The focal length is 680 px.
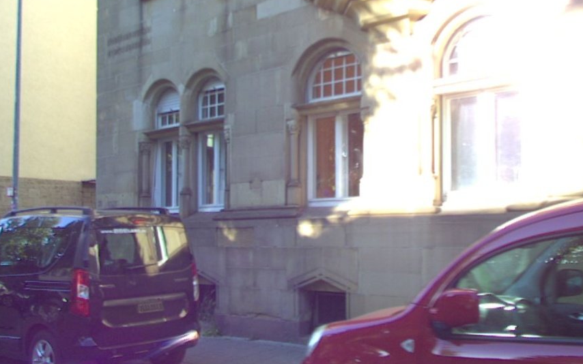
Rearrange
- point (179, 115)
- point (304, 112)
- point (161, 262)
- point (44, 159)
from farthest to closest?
point (44, 159) > point (179, 115) > point (304, 112) > point (161, 262)

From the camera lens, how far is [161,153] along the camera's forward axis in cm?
1136

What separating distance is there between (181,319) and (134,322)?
47 cm

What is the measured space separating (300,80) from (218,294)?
10.3 ft

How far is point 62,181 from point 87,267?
42.8 feet

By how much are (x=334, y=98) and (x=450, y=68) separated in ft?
7.00

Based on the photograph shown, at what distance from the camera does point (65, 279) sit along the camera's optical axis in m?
6.52

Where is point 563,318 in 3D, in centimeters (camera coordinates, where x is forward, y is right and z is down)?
(329, 131, 64)

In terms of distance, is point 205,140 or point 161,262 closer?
point 161,262

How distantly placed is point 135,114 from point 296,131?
3.43m

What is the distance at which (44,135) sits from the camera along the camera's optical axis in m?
18.4

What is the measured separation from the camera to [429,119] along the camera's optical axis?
787 cm

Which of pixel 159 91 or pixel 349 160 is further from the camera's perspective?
pixel 159 91

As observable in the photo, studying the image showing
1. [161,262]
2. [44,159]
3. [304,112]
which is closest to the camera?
[161,262]

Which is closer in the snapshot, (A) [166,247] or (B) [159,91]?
(A) [166,247]

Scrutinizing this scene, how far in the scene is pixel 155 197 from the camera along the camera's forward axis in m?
11.2

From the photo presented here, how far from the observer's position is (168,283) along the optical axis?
6.96 m

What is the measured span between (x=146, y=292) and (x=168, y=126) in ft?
16.4

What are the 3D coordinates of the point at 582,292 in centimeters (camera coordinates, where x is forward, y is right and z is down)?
(323, 137, 51)

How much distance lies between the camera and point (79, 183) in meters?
19.1

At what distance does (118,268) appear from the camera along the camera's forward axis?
6661 mm

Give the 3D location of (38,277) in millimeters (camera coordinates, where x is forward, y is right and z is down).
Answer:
(6537, -2479, 903)

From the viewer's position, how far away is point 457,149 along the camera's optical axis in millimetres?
8208
